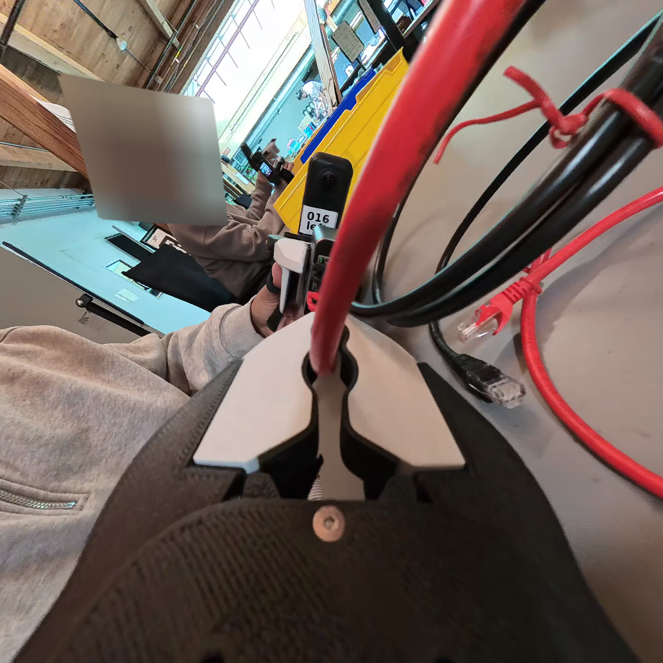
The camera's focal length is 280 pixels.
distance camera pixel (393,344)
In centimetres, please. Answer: 10.5 centimetres
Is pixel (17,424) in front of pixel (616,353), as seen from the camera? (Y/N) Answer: N
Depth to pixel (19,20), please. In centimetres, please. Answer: 267.4 centimetres
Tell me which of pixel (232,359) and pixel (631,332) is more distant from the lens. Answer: pixel (232,359)
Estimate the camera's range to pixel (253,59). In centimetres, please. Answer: 497.5 centimetres
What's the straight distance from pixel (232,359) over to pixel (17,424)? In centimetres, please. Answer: 19.1 centimetres
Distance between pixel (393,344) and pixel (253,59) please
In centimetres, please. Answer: 703.5 centimetres
